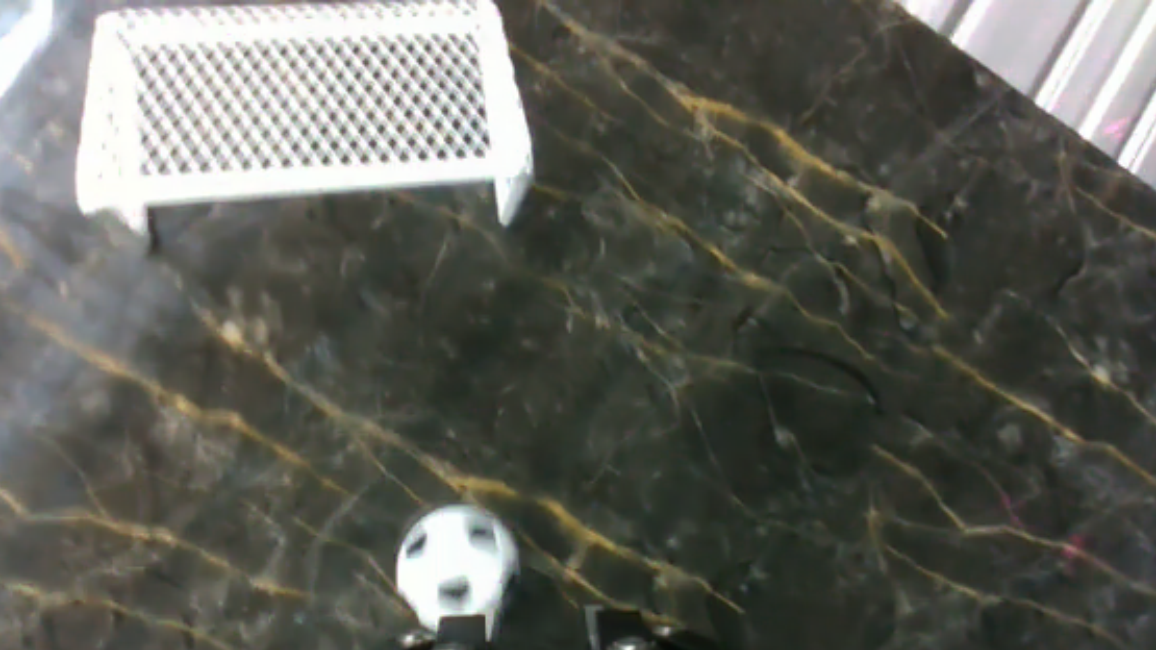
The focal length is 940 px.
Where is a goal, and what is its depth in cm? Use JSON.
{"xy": [294, 103], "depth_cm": 29.2}
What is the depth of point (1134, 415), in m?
0.335
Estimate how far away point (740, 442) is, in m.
0.311
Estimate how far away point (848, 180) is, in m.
0.324
